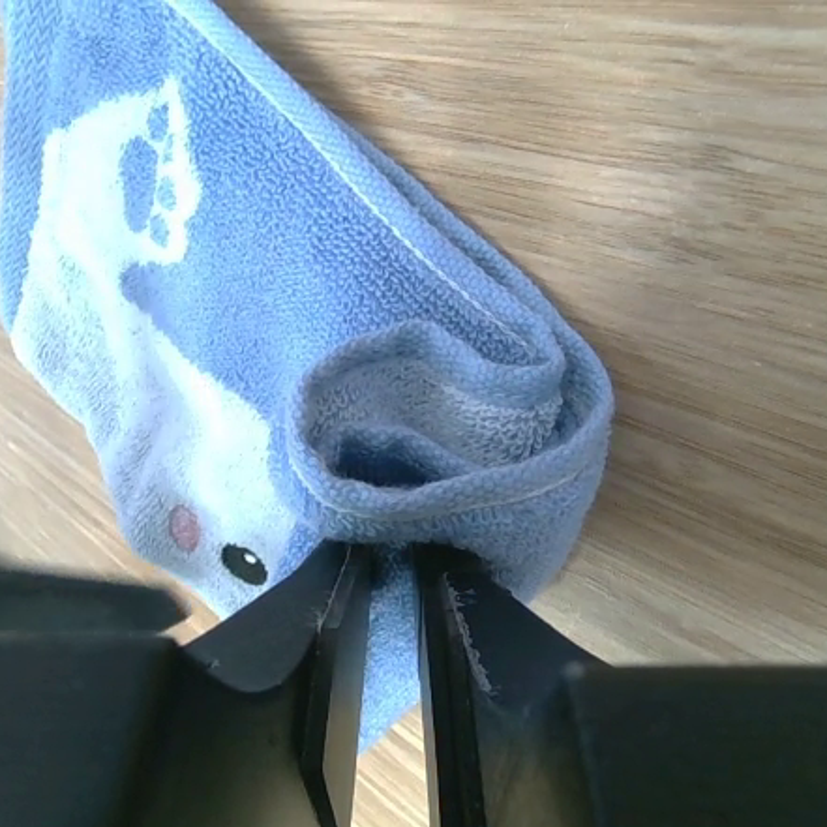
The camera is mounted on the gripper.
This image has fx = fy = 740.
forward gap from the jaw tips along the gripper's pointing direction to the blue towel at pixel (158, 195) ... 6.2 centimetres
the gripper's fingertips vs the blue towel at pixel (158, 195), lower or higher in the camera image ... lower
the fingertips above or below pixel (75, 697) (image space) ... above
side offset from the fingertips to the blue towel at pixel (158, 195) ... left: 5.1 centimetres
